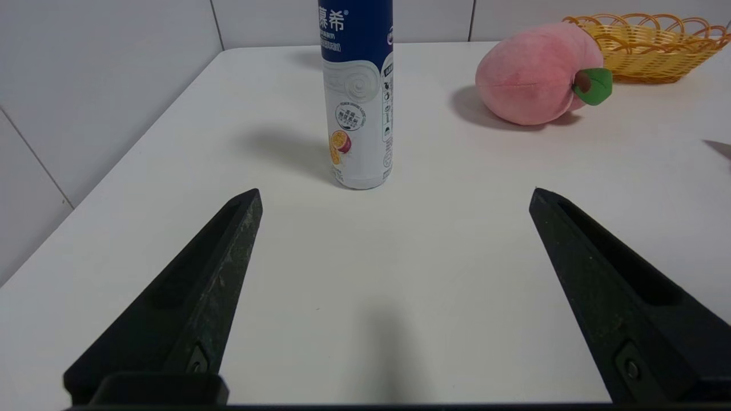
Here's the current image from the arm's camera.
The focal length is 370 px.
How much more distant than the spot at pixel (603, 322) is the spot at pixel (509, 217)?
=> 0.209m.
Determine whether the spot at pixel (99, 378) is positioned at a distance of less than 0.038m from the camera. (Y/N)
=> N
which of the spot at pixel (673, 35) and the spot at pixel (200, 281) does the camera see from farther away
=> That would be the spot at pixel (673, 35).
